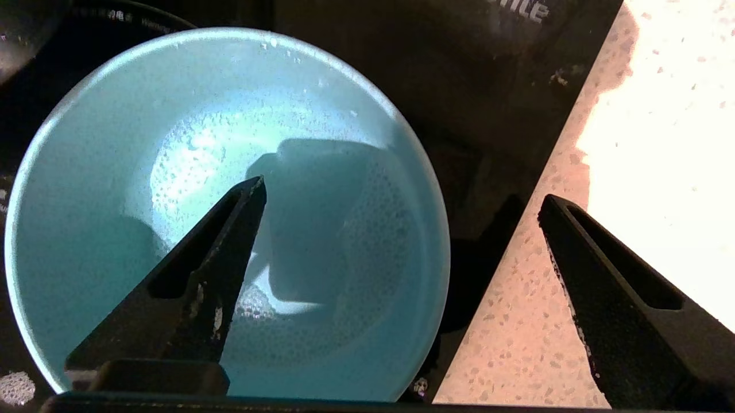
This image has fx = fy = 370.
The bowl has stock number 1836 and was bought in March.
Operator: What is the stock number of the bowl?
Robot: The bowl's stock number is 1836.
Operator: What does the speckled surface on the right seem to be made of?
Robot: Stone or a stone-like material
Operator: Estimate depth: the spot at (378, 255). (Unit: cm) Number only.
Robot: 13.7
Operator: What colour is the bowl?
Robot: The bowl is light teal-blue.
Operator: Estimate the true distance between the teal-blue bowl at (173, 229) and the spot at (260, 357). (Unit: cm) Number only.
Robot: 5.6
Operator: the spot at (55, 312) or the spot at (260, 357) nearer to camera
Robot: spot at (55, 312)
Operator: Estimate the distance between the camera and the teal-blue bowl at (173, 229). (Unit: cm) Number only.
Robot: 13.2
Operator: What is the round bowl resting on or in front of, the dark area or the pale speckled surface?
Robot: The dark area
